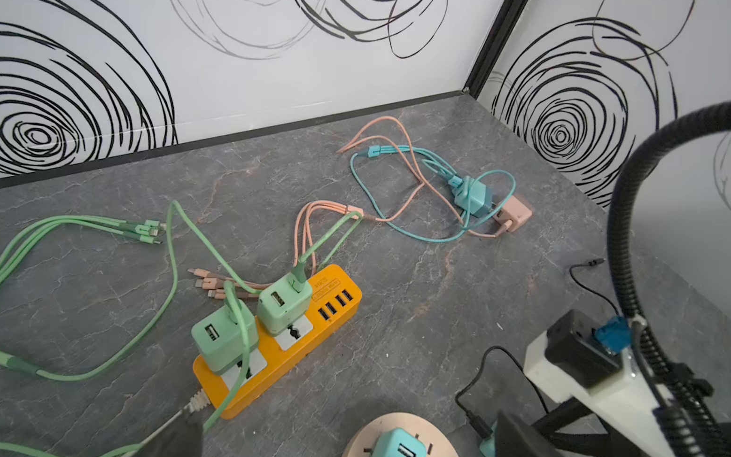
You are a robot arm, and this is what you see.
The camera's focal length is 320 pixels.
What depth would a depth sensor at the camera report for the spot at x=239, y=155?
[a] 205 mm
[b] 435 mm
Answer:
[b] 435 mm
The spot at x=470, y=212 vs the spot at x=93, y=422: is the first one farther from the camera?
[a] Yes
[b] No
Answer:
[a] Yes
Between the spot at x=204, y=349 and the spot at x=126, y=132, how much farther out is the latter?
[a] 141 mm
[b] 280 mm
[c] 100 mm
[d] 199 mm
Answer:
[d] 199 mm
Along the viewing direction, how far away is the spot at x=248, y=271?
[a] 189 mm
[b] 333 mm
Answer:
[b] 333 mm
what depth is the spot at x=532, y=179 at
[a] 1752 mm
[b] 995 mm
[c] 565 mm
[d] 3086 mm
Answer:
[c] 565 mm
